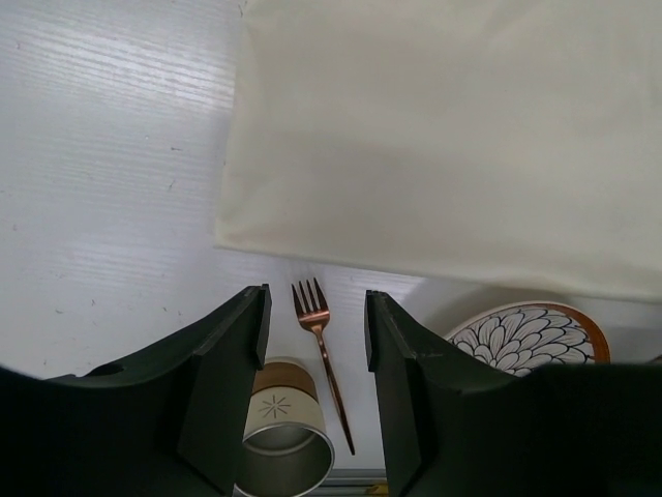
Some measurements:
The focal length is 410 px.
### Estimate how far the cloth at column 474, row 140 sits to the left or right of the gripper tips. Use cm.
Right 11.0 cm

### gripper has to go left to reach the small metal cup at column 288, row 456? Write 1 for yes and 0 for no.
1

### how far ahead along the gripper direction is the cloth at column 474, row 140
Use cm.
Approximately 17.3 cm

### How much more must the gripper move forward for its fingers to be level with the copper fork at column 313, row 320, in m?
Approximately 0.088 m

